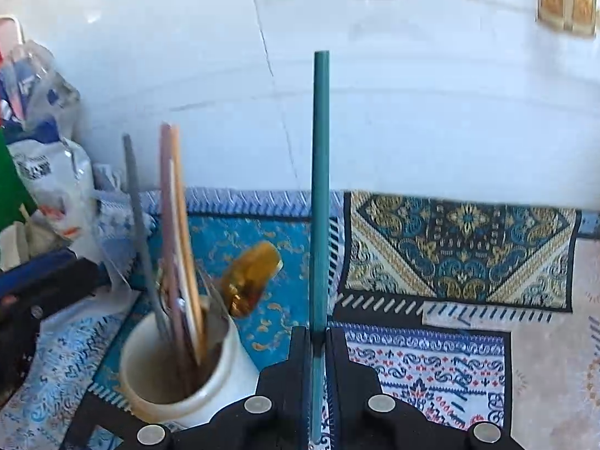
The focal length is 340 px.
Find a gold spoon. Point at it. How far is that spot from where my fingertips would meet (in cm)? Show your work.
Where the fingertips would meet: at (314, 348), depth ≈ 12.9 cm
Gold spoon: at (253, 279), depth ≈ 18.5 cm
Forward = object depth - fingertip depth = 18.5 - 12.9 = 5.6 cm
Right of the fingertips ≈ -3.3 cm
Down from the fingertips ≈ -2.3 cm
Total distance = √(forward² + right² + down²) = √(5.6² + (-3.3)² + (-2.3)²) = 6.9 cm
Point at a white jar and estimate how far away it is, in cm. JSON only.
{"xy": [181, 378], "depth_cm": 24.1}
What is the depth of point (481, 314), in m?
0.285
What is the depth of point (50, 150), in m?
0.257
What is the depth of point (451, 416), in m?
0.231
